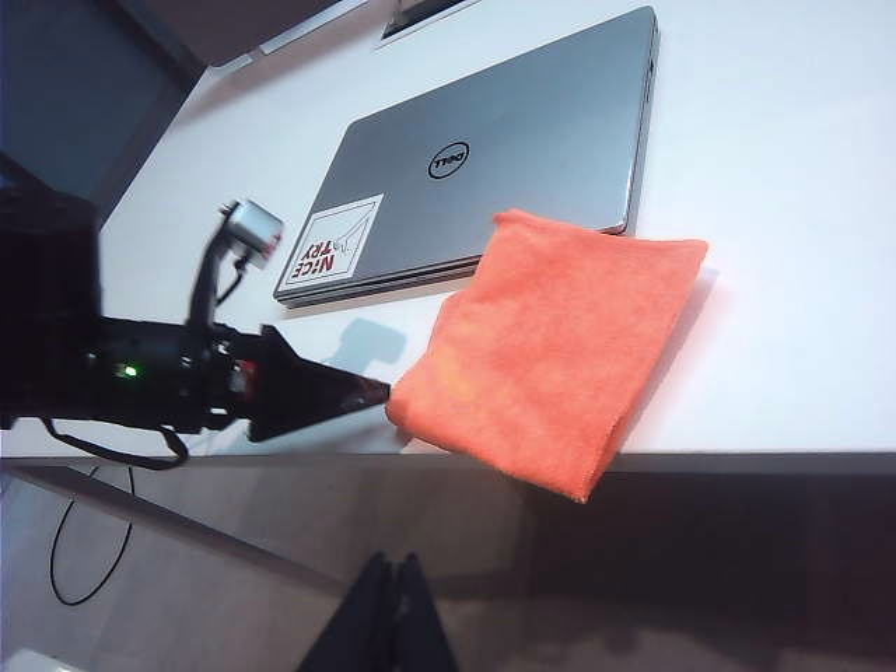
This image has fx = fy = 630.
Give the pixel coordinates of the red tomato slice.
no red tomato slice in this image
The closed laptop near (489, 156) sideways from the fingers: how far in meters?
right by 0.026 metres
